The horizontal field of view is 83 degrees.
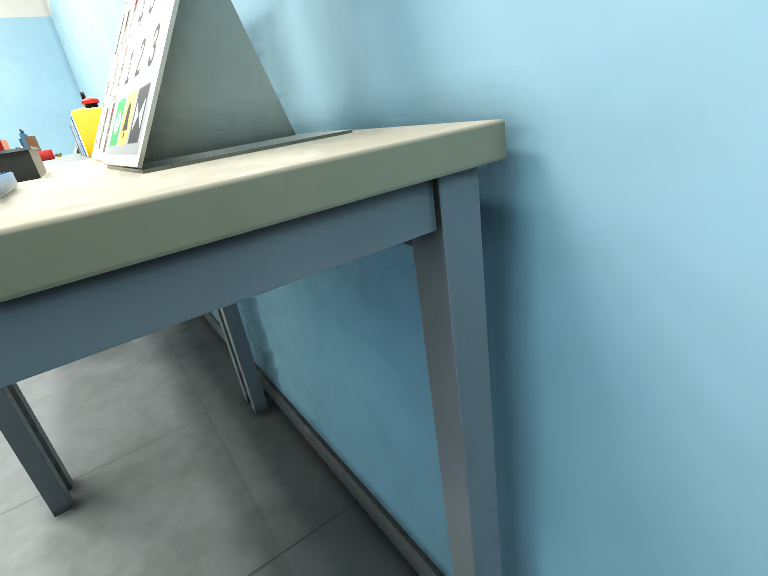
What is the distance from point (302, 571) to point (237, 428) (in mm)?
532

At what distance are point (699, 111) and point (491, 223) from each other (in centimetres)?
17.1

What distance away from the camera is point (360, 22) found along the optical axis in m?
0.433

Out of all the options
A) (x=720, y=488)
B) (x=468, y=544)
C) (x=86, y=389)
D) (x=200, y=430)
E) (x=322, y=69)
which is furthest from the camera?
(x=86, y=389)

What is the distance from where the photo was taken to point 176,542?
96.2 centimetres

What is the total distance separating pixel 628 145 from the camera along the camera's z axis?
26.6cm

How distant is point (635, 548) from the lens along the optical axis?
372 millimetres

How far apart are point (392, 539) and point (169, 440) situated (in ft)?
2.538

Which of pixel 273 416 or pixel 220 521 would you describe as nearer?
pixel 220 521

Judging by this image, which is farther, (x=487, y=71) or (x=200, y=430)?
(x=200, y=430)

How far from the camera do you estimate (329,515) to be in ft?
3.180

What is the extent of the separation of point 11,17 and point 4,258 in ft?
16.379

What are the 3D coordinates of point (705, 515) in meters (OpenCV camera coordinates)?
(0.228, 0.162, 0.308)

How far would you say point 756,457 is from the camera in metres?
0.267

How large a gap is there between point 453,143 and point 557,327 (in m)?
0.178

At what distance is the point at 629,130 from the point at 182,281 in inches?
10.70

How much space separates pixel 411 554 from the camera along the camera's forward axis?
813mm

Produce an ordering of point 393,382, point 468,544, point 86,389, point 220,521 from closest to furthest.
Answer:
point 468,544
point 393,382
point 220,521
point 86,389

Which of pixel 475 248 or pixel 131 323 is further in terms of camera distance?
pixel 475 248

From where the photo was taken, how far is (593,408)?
14.10 inches

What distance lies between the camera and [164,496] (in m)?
1.090

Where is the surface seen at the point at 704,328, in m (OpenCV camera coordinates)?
(0.197, 0.025, 0.266)

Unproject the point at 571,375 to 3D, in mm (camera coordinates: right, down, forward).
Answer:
(158, 74, 365)
